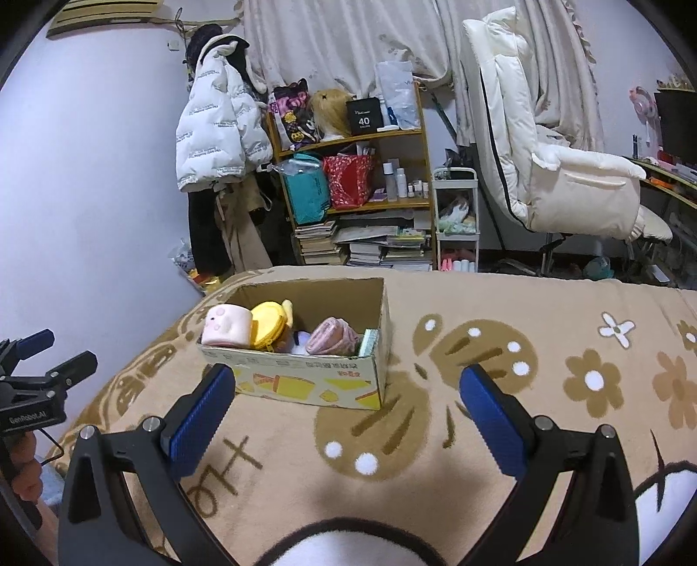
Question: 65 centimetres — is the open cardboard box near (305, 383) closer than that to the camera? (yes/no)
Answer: Yes.

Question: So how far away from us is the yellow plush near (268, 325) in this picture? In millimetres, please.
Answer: 354

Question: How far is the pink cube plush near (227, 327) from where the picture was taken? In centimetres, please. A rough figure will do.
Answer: 31

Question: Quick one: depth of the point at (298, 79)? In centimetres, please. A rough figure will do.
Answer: 108

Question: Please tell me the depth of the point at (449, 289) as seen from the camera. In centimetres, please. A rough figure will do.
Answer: 53

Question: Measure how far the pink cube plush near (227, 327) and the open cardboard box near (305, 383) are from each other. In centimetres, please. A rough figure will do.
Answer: 12

